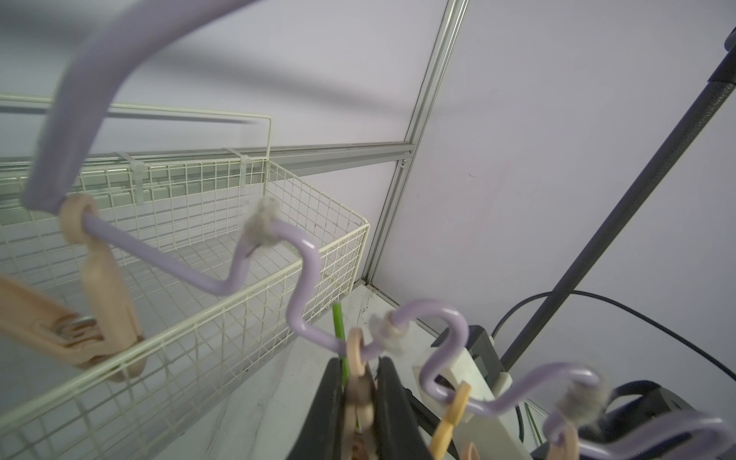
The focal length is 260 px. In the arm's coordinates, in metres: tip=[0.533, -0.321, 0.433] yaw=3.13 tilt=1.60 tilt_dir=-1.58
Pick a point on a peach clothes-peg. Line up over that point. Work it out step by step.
Peach clothes-peg: at (358, 394)
Where the gripper would land: (362, 372)
Offset right in the picture ~ -0.004 m
Offset up in the picture ~ -0.016 m
Picture right, in the arm's axes = (cos(yaw), sin(yaw)) = (cos(3.13), sin(3.13)) = (-1.000, 0.012)
Picture up, in the arm's axes = (-sin(yaw), cos(yaw)) = (-0.012, -1.000)
Move = offset right * picture right + offset up * picture up = -0.004 * (-1.000, 0.012) + (-0.016) * (-0.012, -1.000) = (0.004, 0.016) m
Goal = tip + move = (0.533, -0.321) + (0.004, 0.016) = (0.537, -0.305) m
Distance to move = sqrt(0.004**2 + 0.016**2) = 0.016 m
Lined up already (within 0.02 m)? 0.016 < 0.02, so yes
